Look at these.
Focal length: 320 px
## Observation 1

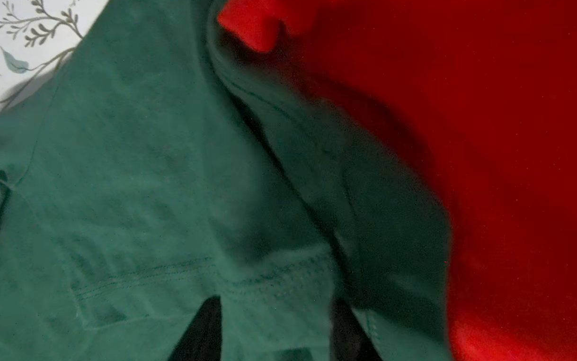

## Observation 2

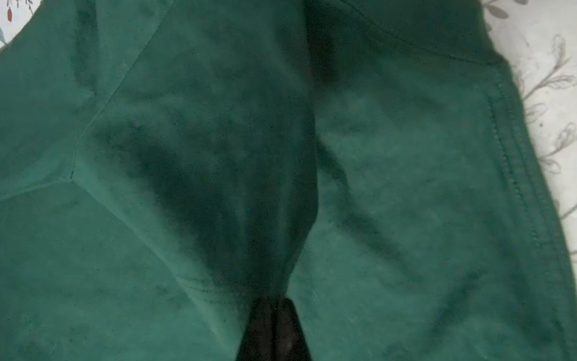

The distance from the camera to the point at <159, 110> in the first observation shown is 14.4 cm.
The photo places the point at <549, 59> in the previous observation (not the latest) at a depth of 7.7 cm.
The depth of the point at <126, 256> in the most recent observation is 26.3 cm.
